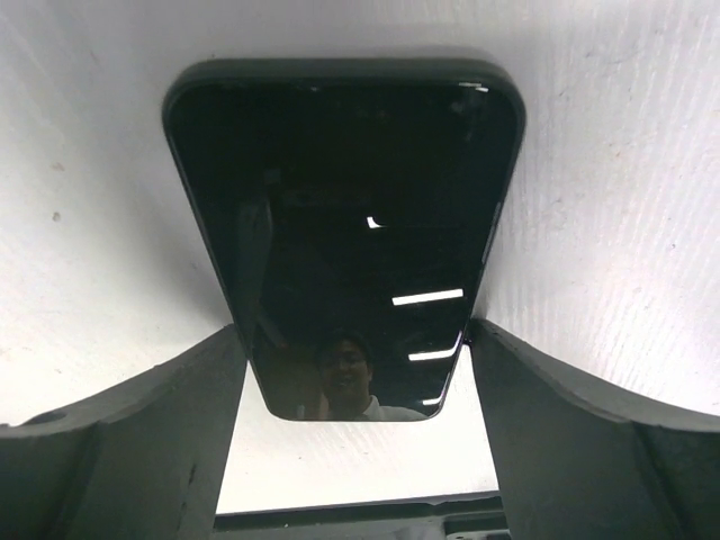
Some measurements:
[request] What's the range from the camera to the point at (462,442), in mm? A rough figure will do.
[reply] ~217 mm
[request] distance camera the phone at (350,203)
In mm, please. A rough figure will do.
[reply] ~100 mm
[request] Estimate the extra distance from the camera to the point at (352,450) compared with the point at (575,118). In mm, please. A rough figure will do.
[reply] ~132 mm
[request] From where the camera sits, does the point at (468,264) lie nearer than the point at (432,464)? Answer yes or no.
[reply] yes
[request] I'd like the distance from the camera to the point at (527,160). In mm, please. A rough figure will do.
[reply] ~100 mm
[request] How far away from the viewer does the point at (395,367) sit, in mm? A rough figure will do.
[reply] ~148 mm
